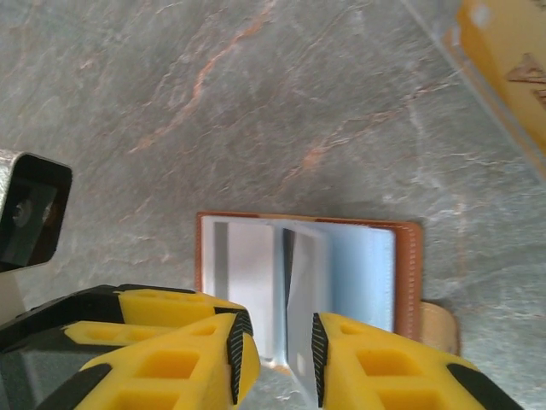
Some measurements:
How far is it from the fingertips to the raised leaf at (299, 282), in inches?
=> 4.3 in.
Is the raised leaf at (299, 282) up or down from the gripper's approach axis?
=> Down.
